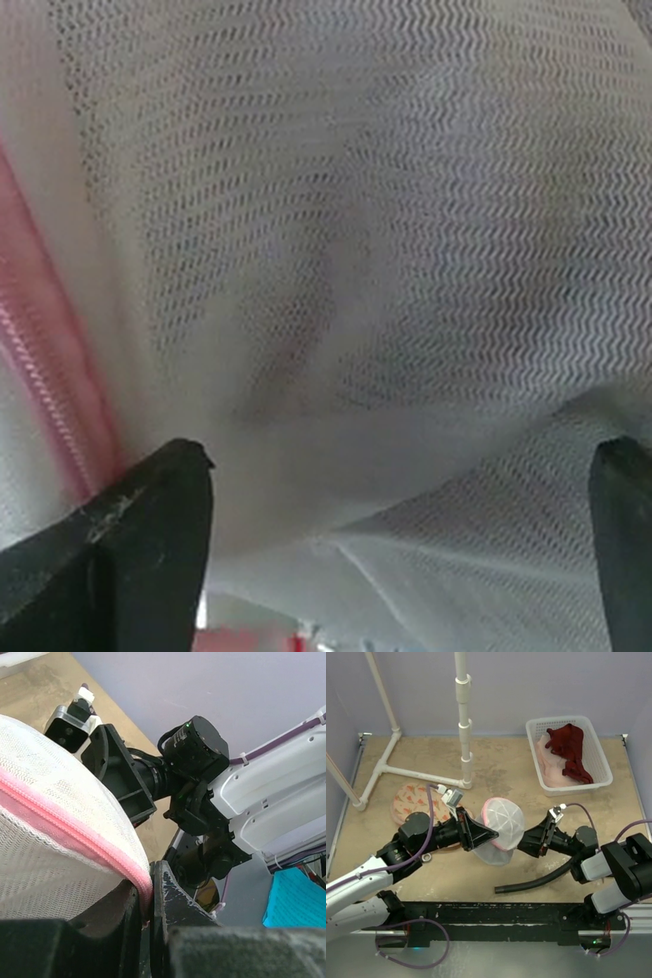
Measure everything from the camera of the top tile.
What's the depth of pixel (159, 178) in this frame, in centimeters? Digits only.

12.3

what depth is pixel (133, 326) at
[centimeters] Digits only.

13.0

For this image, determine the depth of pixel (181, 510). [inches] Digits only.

5.1

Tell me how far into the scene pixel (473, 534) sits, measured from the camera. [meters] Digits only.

0.152

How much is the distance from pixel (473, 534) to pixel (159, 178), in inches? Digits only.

2.7

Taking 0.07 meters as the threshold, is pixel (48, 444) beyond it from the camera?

yep

